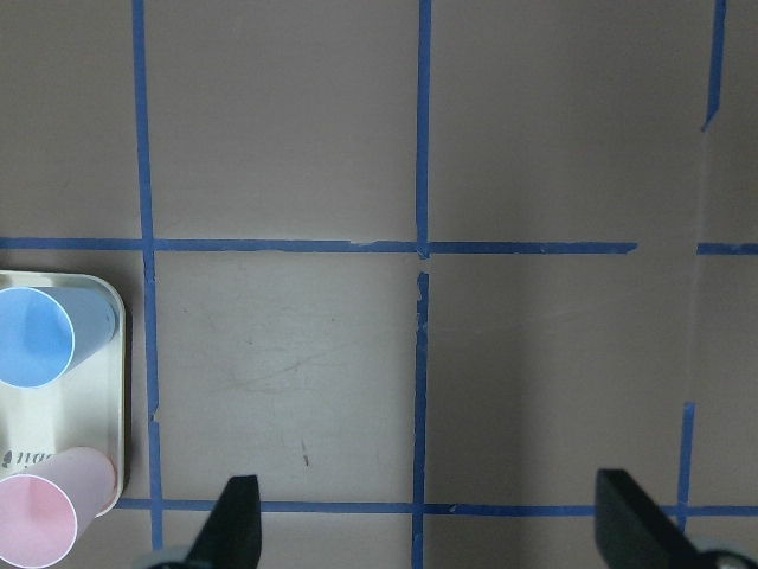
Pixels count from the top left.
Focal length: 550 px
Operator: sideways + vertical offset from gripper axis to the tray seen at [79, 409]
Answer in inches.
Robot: Left by 11.4 in and down by 3.6 in.
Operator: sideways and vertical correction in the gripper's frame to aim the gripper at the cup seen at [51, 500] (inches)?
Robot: Left by 11.5 in and down by 6.1 in.
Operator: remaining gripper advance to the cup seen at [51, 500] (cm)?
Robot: 28.2 cm.
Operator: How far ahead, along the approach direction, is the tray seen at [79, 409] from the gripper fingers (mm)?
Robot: 327 mm.
